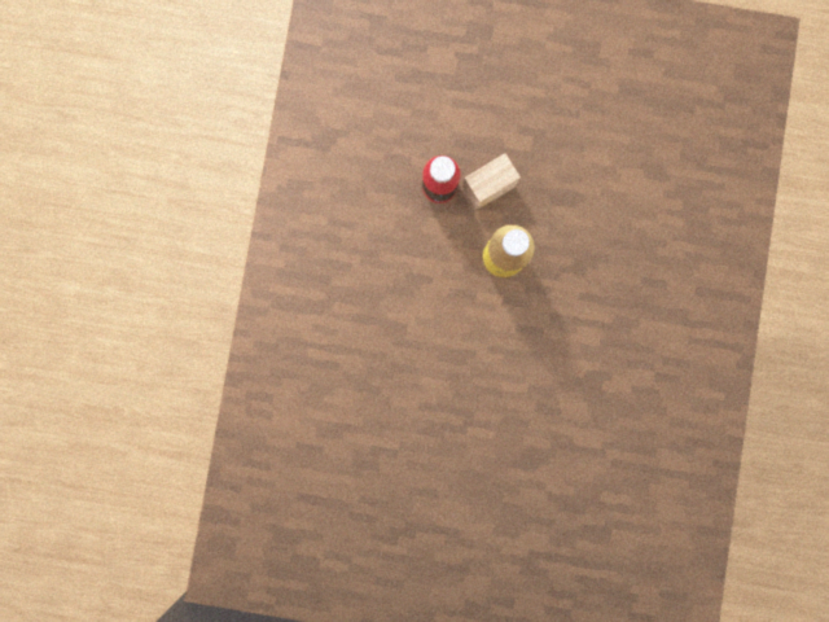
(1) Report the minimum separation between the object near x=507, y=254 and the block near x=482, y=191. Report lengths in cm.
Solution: 5 cm.
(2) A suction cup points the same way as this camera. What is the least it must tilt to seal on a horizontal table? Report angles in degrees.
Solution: 4 degrees.
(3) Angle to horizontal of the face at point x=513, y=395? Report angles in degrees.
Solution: 0 degrees.
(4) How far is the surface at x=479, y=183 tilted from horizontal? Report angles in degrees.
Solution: 1 degree.
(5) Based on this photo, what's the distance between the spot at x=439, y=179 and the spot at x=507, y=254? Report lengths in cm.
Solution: 13 cm.
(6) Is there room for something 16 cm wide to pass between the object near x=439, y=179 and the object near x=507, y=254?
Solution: No.
